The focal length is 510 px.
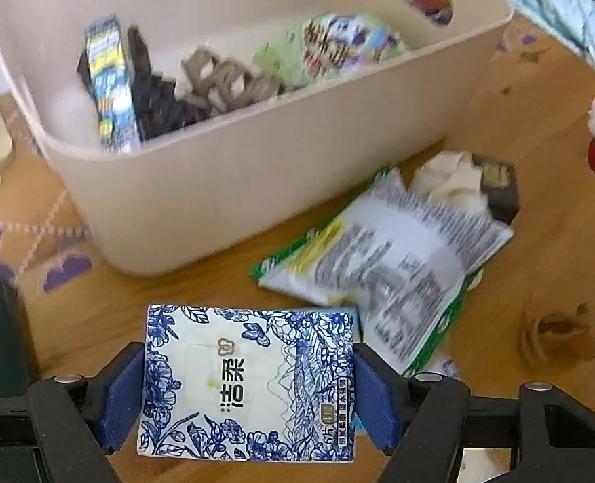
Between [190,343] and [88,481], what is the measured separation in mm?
66

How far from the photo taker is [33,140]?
33.5 centimetres

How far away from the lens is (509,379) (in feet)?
0.860

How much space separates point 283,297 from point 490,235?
0.122 metres

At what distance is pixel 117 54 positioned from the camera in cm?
29.1

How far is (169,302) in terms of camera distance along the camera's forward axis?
273mm

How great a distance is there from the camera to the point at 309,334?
133 mm

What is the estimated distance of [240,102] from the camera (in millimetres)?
317

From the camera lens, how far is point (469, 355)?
0.268 metres

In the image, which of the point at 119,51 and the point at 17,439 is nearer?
the point at 17,439

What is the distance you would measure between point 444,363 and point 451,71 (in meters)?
0.165

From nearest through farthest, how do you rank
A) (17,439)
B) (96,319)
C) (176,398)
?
(17,439)
(176,398)
(96,319)

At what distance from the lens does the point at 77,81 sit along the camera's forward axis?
0.342m

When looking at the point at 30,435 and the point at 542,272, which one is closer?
the point at 30,435

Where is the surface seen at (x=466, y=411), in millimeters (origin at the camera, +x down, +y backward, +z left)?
(32, -89, -33)

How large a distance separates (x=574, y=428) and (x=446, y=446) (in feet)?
0.093

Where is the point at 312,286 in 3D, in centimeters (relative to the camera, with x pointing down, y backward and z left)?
(2.3, -26.0, -0.8)

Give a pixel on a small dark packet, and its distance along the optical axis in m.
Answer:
[498, 190], 0.300 m
